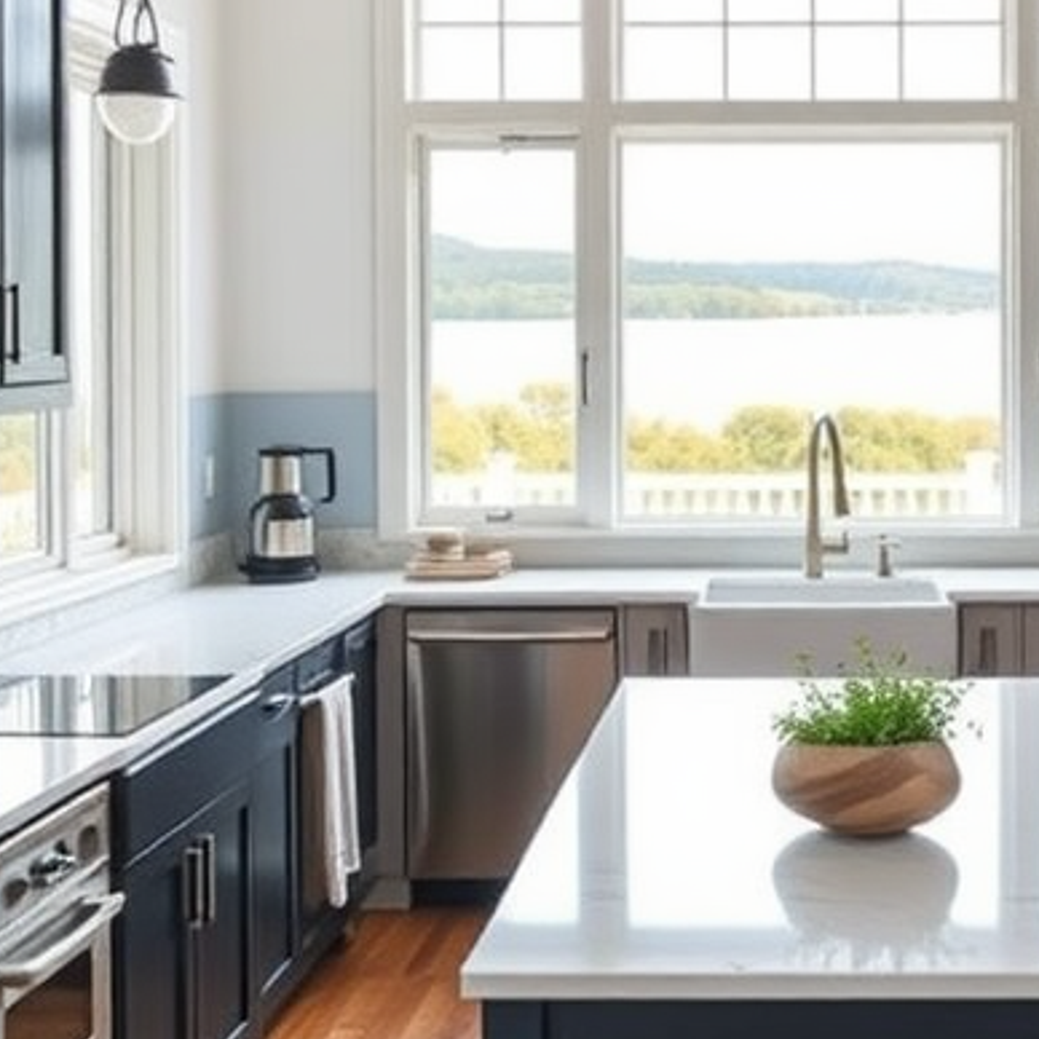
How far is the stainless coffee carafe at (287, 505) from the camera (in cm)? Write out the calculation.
Edge pixels: (303, 445), (276, 583)
Physical size ≈ 40.0 cm
Size in the image = sqrt((303 - 276)^2 + (583 - 445)^2) = 141 px
Focal length ≈ 2130 px
Depth = focal length * physical size / size in the image = 2130 * 40.0 / 141 = 604.3 cm
